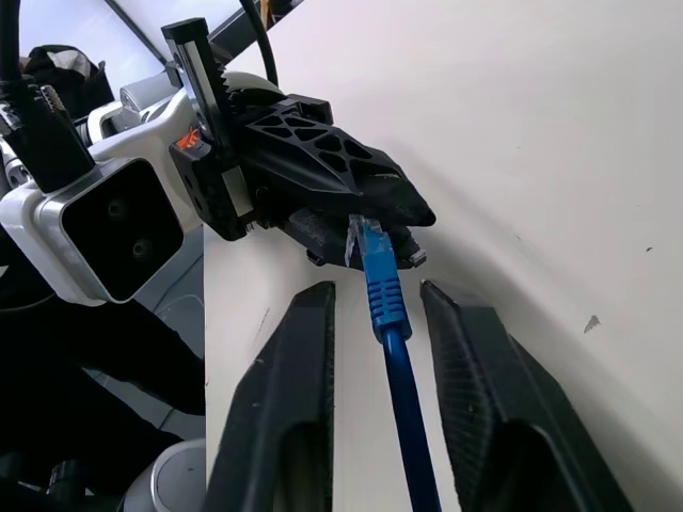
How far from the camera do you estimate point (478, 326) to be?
72 millimetres

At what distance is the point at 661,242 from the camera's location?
0.452ft

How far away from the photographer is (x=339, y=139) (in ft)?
0.430

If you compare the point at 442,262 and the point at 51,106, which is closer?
the point at 51,106

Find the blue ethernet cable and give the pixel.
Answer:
[383, 302]

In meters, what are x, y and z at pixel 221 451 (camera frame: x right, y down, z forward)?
(-0.016, 0.027, 0.057)

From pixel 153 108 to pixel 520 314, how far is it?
18.5cm

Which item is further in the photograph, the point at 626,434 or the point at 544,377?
the point at 626,434

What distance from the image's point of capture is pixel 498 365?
6.5cm

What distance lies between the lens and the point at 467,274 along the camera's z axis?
174mm

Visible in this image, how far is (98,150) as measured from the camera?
0.528ft

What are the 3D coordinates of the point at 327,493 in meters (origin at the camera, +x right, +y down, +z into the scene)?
(-0.002, 0.037, 0.066)

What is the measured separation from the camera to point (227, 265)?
27.8 centimetres

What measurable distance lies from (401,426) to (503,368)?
0.079 feet

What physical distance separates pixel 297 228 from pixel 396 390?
87mm

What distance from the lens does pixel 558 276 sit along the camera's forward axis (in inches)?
5.95

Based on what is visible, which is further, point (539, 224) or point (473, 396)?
point (539, 224)

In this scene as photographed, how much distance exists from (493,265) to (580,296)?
0.035 m
